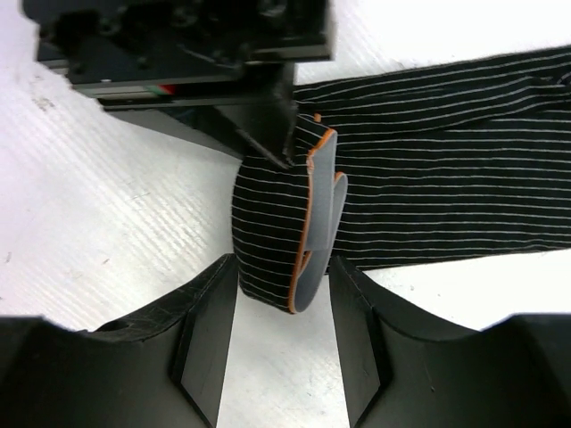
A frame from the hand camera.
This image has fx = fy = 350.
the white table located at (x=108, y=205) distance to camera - 181 mm.
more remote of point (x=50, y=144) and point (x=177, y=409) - Point (x=50, y=144).
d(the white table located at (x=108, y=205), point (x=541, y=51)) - 243 mm.
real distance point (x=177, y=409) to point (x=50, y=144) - 160 mm.
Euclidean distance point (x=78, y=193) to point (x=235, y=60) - 141 mm.
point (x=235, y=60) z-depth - 77 mm.
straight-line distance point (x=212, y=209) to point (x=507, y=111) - 167 mm.
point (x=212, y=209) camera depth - 186 mm.
